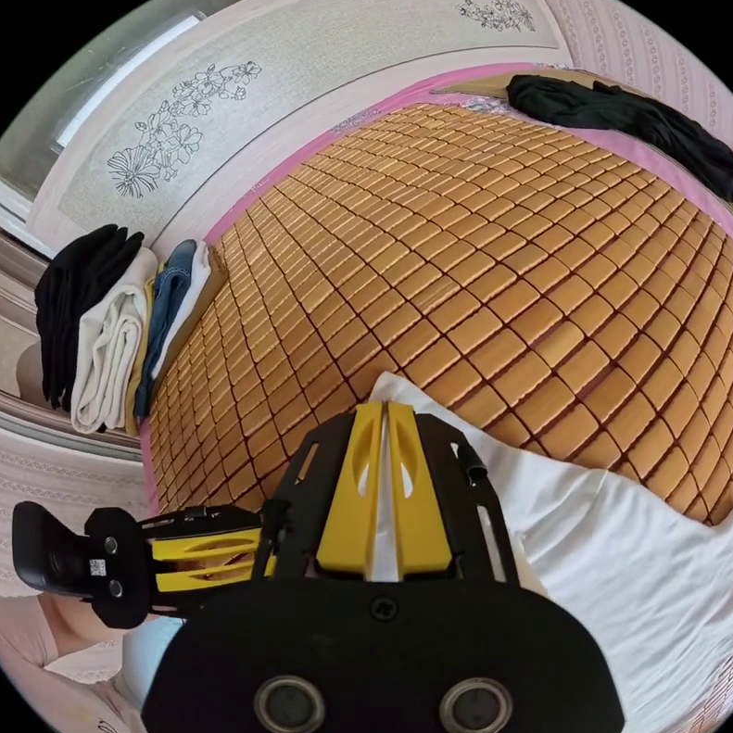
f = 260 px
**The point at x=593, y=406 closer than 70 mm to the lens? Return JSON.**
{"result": false}

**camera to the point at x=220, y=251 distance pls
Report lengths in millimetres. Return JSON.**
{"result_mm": 494}

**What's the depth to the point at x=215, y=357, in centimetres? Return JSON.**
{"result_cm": 33.0}

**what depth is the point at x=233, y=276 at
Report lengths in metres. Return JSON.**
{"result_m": 0.398}

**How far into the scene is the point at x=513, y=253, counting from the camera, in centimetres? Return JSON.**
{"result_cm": 19.1}

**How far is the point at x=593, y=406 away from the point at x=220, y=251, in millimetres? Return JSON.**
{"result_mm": 650}

